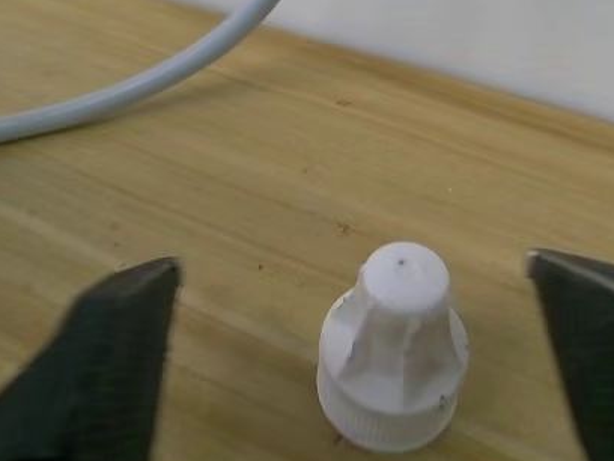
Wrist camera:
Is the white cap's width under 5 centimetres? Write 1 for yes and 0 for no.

1

